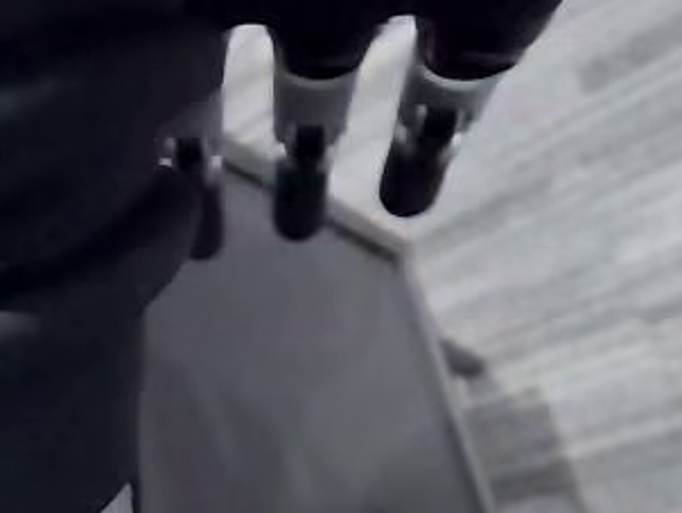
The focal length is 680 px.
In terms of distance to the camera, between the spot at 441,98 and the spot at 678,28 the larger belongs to the spot at 678,28.
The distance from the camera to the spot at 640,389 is 617 millimetres.
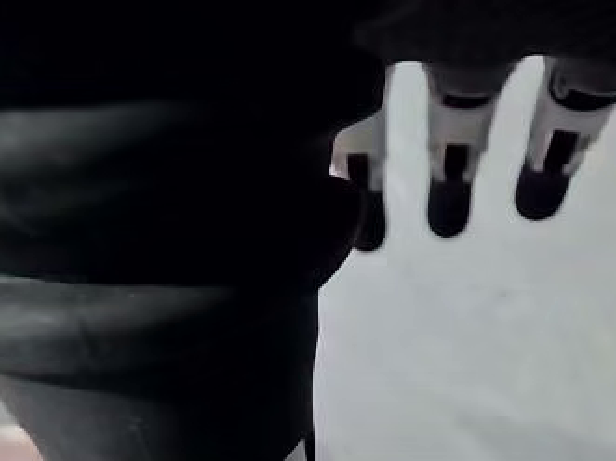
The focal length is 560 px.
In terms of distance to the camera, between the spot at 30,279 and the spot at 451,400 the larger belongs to the spot at 451,400.
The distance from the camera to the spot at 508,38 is 78 millimetres.
